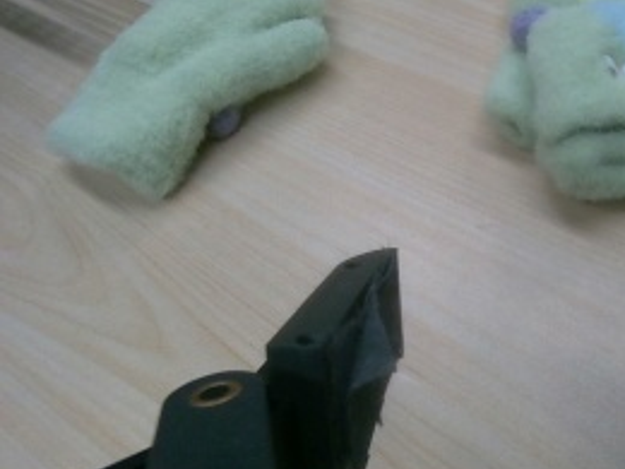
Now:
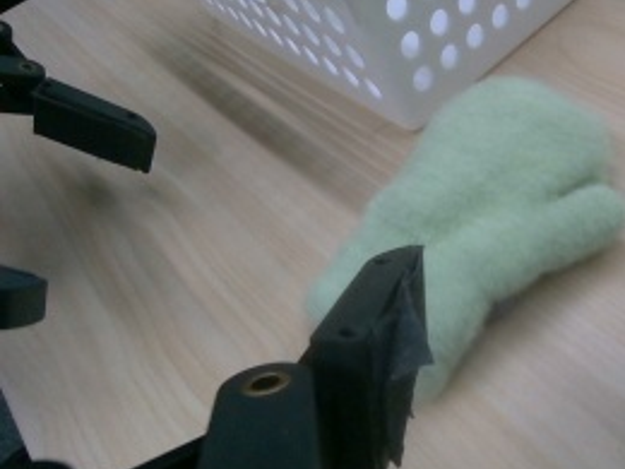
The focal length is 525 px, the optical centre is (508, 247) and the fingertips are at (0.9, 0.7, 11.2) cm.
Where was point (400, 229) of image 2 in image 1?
[127, 65]
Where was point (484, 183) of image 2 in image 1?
[202, 23]
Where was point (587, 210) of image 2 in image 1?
[287, 35]
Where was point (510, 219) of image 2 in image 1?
[222, 46]
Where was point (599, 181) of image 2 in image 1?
[304, 18]
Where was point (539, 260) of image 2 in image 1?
[244, 74]
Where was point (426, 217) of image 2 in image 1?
[150, 53]
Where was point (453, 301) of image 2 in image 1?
[165, 108]
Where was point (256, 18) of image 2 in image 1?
out of view
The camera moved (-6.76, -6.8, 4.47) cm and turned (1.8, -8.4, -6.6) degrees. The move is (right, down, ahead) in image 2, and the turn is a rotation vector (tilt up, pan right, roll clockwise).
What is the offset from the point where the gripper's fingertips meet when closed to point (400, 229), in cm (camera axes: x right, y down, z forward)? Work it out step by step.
In image 1: (127, 65)
Lens distortion: small
Corrected for the turn = (127, 65) rotated by (-1.8, 8.4, 6.6) degrees = (257, 63)
Shift in y = 63 - 229 = -166 px
Pixels from centre = 63 - 247 = -184 px
Depth = (focal length * move down - pixels from centre * move ahead) / shift = (525 * (-6.8) - (-184) * 4.47) / (-166) = (-3570 - (-822.48)) / (-166) = -2747.52 / (-166) = 16.6 cm
Right of the camera = (x - centre x) * depth / focal length = (400 - 508) * 16.6 / 525 = -3.4 cm
Down from the camera = (y - centre y) * depth / focal length = (229 - 247) * 16.6 / 525 = -0.6 cm
From the fingertips = (right, down, depth) - fingertips = (-3.4, -0.6, 16.6) - (0.9, 0.7, 11.2) = (-4.3, -1.3, 5.4) cm
Between the fingers? no
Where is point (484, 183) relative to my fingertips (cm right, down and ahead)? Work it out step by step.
In image 1: (202, 23)
Lens distortion: small
Corrected for the turn = (202, 23) rotated by (-1.8, 8.4, 6.6) degrees = (325, 29)
Shift in x = 325 - 484 = -159 px
Pixels from centre = 325 - 508 = -183 px
Depth = (focal length * move right - pixels from centre * move ahead) / shift = (525 * (-6.76) - (-183) * 4.47) / (-159) = (-3549 - (-818.01)) / (-159) = -2730.99 / (-159) = 17.2 cm
Right of the camera = (x - centre x) * depth / focal length = (484 - 508) * 17.2 / 525 = -0.8 cm
Down from the camera = (y - centre y) * depth / focal length = (183 - 247) * 17.2 / 525 = -2.1 cm
From the fingertips = (right, down, depth) - fingertips = (-0.8, -2.1, 17.2) - (0.9, 0.7, 11.2) = (-1.7, -2.8, 6.0) cm
Between the fingers? no
